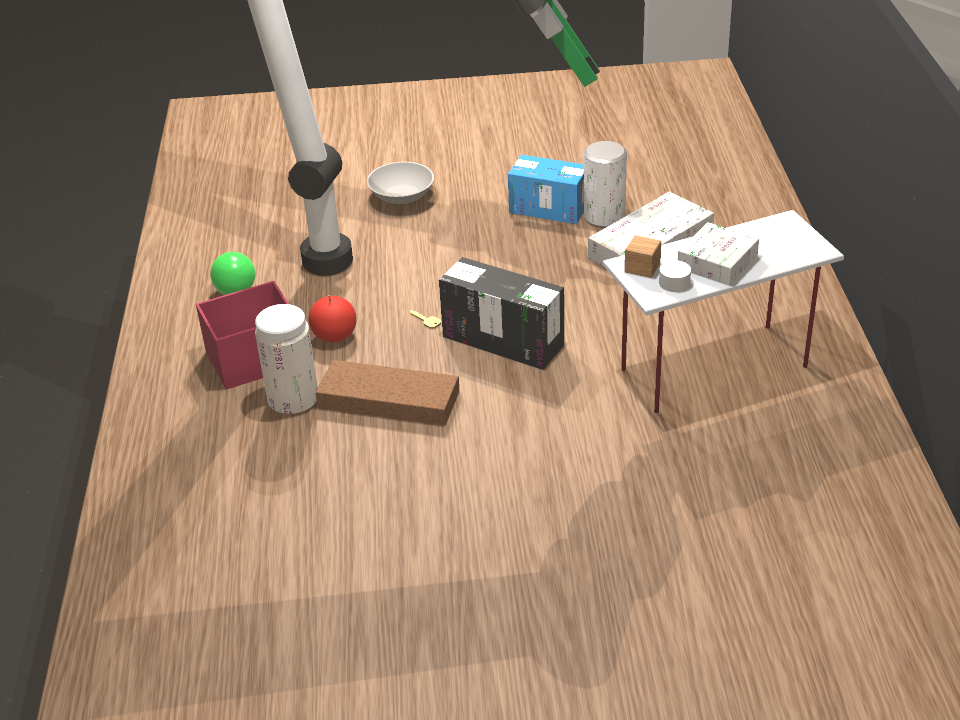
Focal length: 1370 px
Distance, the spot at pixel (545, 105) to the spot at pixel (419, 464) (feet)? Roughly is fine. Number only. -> 3
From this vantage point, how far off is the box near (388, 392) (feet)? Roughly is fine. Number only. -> 6
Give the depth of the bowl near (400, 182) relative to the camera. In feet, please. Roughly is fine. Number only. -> 8
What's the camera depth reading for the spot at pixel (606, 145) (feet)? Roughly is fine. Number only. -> 7
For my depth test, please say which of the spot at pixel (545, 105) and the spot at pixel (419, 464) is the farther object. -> spot at pixel (545, 105)
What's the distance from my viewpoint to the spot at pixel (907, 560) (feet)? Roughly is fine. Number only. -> 5
